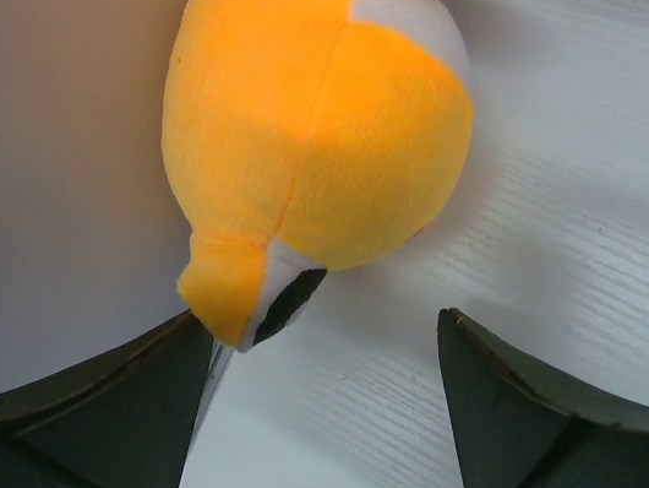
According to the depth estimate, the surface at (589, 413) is 3 inches from the camera.
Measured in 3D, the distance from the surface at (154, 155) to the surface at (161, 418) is 4 inches.
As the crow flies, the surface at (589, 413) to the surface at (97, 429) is 3 inches.
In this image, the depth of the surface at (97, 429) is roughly 3 inches.
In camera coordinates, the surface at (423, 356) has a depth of 8 inches.
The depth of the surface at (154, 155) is 6 inches.
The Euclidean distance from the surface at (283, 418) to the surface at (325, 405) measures 1 inch.
